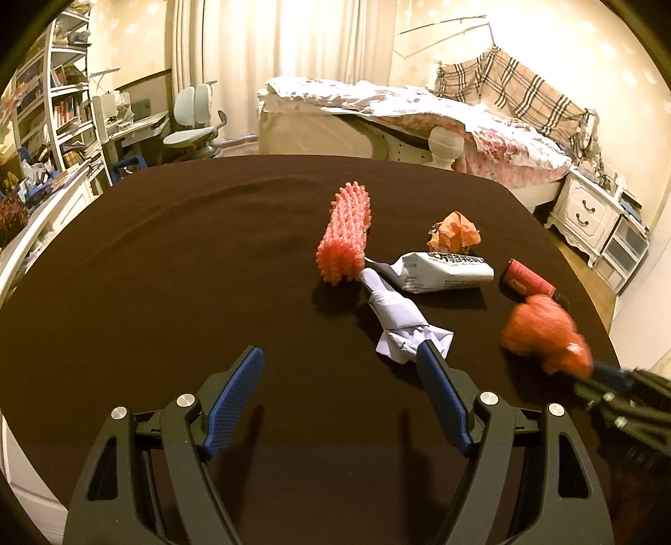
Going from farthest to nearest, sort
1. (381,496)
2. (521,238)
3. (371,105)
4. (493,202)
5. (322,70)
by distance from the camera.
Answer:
(322,70) > (371,105) > (493,202) > (521,238) > (381,496)

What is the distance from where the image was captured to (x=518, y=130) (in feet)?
3.777

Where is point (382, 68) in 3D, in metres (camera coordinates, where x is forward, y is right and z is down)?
(2.307, 0.555, -2.613)

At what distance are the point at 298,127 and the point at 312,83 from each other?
540mm

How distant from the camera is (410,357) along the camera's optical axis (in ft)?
0.441

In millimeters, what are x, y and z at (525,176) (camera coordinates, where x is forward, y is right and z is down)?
(862, 855, -479)

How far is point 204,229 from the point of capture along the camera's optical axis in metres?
0.227

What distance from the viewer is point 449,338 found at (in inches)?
5.64

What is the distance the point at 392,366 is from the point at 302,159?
34.2cm

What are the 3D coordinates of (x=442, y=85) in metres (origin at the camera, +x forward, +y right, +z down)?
(2.014, 1.154, -2.150)

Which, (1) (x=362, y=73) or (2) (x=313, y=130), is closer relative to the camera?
(2) (x=313, y=130)

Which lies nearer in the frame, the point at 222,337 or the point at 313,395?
the point at 313,395

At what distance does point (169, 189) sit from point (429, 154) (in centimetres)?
63.7

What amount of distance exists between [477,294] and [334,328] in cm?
11.8

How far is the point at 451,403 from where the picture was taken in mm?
71

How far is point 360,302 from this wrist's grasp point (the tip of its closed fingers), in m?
0.051

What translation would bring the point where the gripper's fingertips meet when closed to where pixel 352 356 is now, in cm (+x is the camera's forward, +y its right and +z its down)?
(1.5, 0.9, 0.8)

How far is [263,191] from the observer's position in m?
0.282

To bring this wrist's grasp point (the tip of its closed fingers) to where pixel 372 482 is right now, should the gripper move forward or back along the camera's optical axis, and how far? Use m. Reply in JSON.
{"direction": "back", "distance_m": 0.035}

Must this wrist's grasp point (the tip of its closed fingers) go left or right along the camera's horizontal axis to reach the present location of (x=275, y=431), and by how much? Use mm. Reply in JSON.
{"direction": "left", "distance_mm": 31}

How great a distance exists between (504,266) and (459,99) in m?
2.761

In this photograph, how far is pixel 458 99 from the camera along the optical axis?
6.344 ft

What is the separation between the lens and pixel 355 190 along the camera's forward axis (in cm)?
20.5

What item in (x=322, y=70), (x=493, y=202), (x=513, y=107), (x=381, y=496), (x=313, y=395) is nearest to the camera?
(x=381, y=496)

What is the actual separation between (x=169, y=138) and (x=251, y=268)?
221.7 cm

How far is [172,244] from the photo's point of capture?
0.210 m

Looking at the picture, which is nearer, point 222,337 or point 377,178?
point 222,337
